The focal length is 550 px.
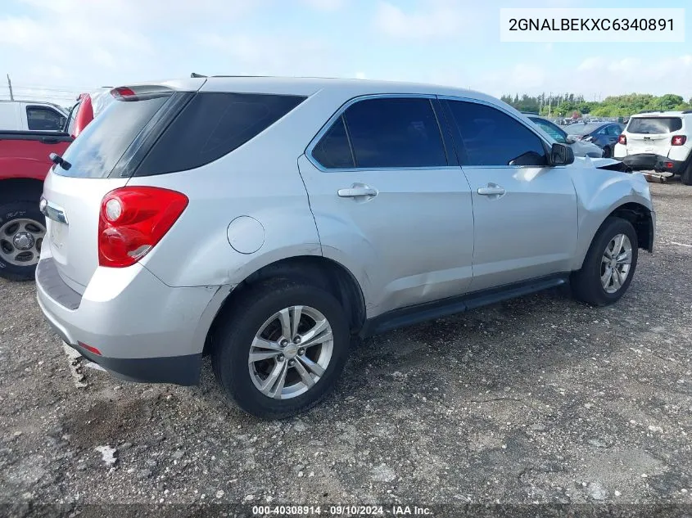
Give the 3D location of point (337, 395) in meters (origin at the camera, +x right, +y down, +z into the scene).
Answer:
(-0.05, 0.80, 3.21)

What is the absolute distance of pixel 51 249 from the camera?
3025 millimetres

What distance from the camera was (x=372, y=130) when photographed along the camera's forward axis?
3141mm

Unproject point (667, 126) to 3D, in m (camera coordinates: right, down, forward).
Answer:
(7.25, -2.99, 12.41)

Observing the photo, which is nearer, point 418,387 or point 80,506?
point 80,506

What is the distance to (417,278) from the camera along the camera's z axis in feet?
10.8

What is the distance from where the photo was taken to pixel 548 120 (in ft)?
33.8

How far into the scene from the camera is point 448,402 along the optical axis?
3141 millimetres

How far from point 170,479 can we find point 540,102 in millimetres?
72394

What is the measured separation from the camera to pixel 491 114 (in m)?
3.78

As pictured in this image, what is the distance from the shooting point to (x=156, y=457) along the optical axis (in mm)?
2627

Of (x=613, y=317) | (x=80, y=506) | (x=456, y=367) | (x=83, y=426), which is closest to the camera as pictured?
(x=80, y=506)

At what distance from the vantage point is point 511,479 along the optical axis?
2.48m

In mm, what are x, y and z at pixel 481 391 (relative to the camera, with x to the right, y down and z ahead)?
(803, 788, 3268)

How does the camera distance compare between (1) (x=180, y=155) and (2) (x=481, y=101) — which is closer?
(1) (x=180, y=155)

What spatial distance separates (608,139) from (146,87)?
1741 cm

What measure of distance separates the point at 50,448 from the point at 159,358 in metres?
0.77

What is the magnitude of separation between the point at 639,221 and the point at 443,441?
3304 millimetres

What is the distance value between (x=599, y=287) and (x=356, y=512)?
122 inches

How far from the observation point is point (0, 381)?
10.9ft

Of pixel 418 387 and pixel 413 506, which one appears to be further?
pixel 418 387

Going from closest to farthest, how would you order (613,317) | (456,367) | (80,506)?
(80,506), (456,367), (613,317)

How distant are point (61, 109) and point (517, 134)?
1386cm
